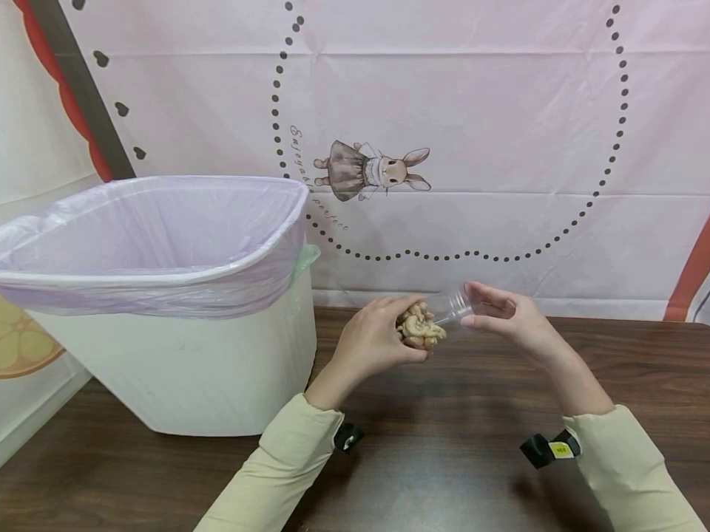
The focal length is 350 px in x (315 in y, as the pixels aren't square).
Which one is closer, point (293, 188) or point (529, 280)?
point (293, 188)

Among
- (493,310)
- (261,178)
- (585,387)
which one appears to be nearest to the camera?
(585,387)

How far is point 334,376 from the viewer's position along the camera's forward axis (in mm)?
350

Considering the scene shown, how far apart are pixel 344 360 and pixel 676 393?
18.32 inches

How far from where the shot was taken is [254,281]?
308mm

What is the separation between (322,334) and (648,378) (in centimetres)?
49.8

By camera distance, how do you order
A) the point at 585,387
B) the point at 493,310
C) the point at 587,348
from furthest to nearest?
the point at 587,348 → the point at 493,310 → the point at 585,387

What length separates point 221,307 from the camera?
300 mm

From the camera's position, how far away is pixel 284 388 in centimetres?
42.0

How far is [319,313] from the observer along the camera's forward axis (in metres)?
0.640

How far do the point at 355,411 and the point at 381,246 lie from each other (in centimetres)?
28.1

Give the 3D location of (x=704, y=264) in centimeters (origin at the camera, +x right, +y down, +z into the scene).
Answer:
(56.3, -0.2, 49.2)

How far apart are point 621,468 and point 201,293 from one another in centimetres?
36.8

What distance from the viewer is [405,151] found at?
1.655ft

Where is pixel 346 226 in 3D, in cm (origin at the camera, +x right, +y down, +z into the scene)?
(-1.3, -7.1, 57.9)

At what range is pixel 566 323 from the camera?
1.858 feet

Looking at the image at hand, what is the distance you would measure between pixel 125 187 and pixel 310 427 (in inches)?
15.10

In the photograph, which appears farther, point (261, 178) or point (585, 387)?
point (261, 178)

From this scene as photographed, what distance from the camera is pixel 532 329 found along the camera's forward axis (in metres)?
0.322

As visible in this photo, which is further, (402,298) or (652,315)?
(652,315)

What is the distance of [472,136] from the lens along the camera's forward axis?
47.8cm

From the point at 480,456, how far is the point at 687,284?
0.474m

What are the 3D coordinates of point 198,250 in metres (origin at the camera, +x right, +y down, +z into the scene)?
(-0.187, -0.021, 0.456)
